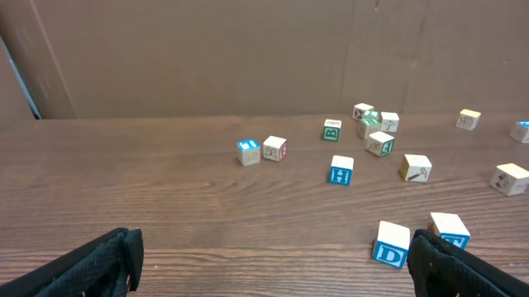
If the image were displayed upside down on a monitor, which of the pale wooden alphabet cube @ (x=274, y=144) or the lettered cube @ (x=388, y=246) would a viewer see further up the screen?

the lettered cube

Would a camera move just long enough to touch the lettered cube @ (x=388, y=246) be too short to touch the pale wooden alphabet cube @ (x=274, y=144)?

yes

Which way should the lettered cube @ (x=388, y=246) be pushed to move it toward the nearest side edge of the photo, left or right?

right

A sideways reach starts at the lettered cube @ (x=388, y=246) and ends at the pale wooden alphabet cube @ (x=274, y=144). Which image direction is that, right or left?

left

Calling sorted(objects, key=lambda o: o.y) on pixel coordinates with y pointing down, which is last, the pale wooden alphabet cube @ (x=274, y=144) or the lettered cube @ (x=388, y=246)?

the lettered cube

